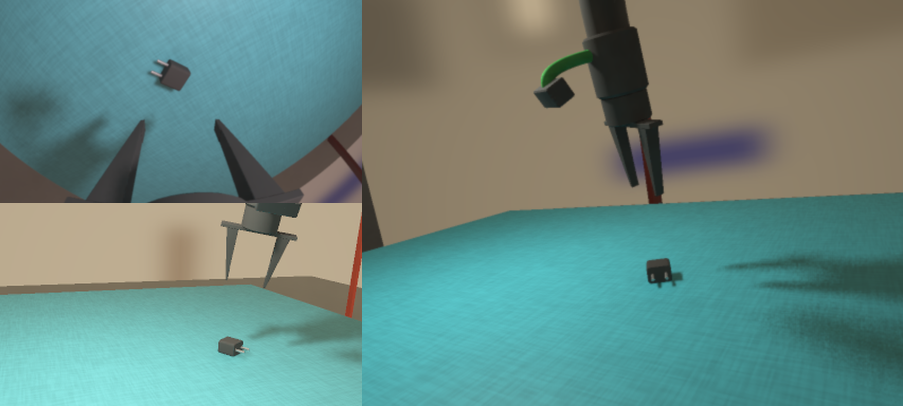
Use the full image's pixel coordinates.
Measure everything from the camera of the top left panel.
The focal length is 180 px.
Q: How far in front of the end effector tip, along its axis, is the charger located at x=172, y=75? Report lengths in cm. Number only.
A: 10.9
